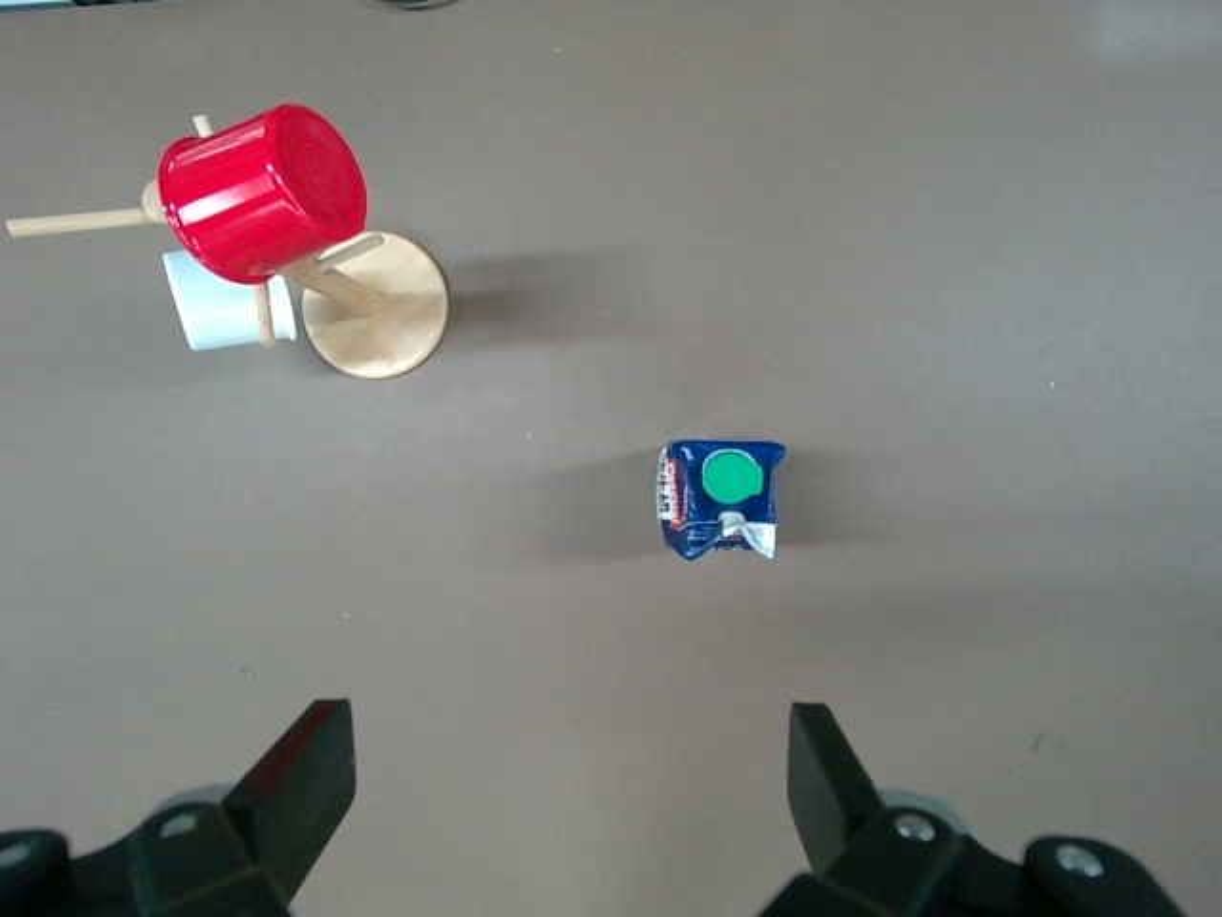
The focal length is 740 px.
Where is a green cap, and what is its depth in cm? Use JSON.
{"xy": [732, 476], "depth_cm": 43.9}
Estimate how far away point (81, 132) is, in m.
0.64
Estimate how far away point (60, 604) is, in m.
0.66
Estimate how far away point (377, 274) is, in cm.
62.8
